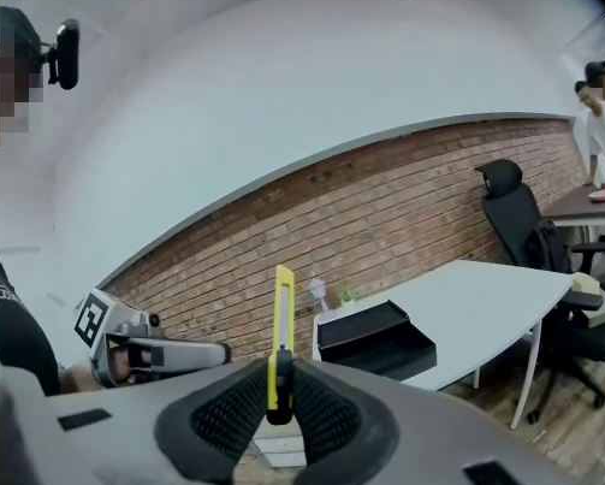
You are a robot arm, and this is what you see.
Query: camera to pixel x=336, y=317 distance pls
Measure in inches. Tell me briefly.
Result: Looks like 29.0 inches.
Query: At what distance from the camera does the knife at x=284, y=314 appear (inches)? Tell me briefly.
Result: 4.3 inches, roughly.
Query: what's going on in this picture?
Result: a gripper is holding up a yellow utility knife in a room with a brick wall, a white table with a black tray on it, and a black office chair.
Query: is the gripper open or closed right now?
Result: closed on a yellow object
Query: How far does the camera sit from the box at x=374, y=336 (inches)? Tell me briefly.
Result: Estimated at 15.8 inches.
Query: How far back is pixel x=153, y=289 relative to pixel x=255, y=105, as seen by the camera (inches)? Answer in a sentence.
Result: Depth difference is 6.3 inches.
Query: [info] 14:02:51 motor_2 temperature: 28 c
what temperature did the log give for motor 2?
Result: the log gave 28 c for motor 2.
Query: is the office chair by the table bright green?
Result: no, it's black.
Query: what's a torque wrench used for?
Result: it's used to tighten a bolt or nut to a specific torque.
